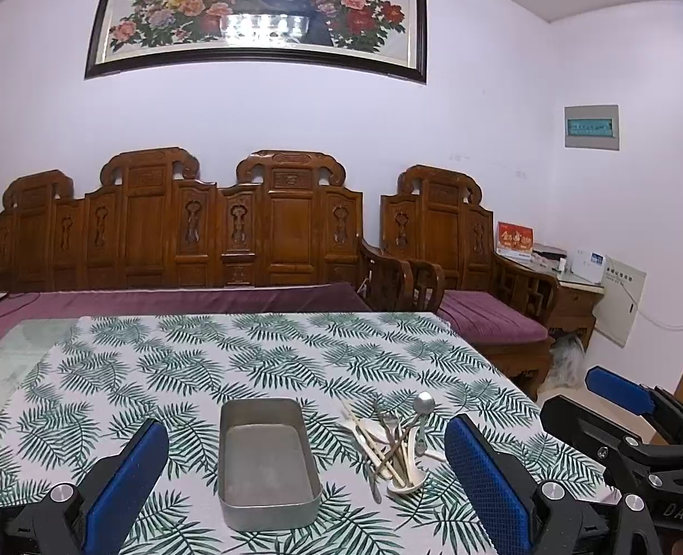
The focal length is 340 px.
* **estimated depth of pixel 62,201 (metres):** 1.30
* **lens-to-pixel 152,208 distance (metres):** 1.44
* **camera range to pixel 126,219 (metres):** 1.41
* **straight-line distance pixel 286,538 to pixel 101,258 (metres):** 1.59
